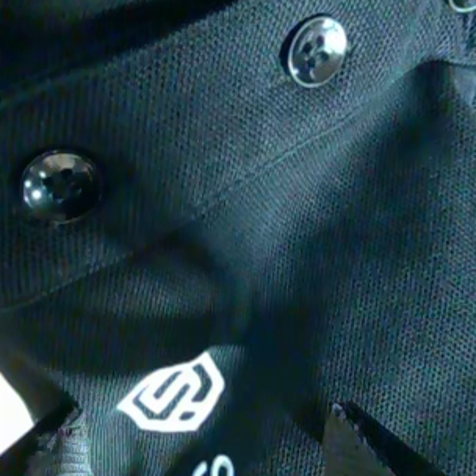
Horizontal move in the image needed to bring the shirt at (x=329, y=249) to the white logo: left.
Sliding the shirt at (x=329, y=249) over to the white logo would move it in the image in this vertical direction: down.
